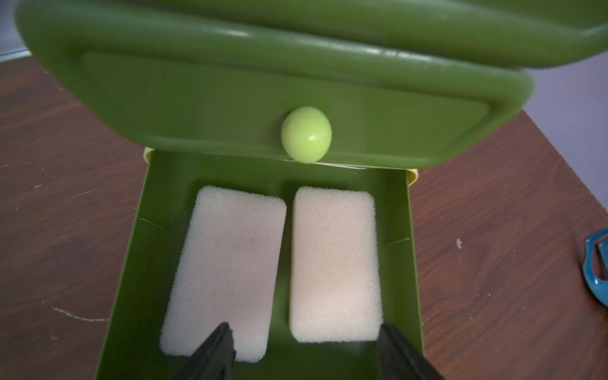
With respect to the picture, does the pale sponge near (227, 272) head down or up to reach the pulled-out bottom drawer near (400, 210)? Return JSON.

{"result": "up"}

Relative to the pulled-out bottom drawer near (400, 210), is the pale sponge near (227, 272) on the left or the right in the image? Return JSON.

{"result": "left"}

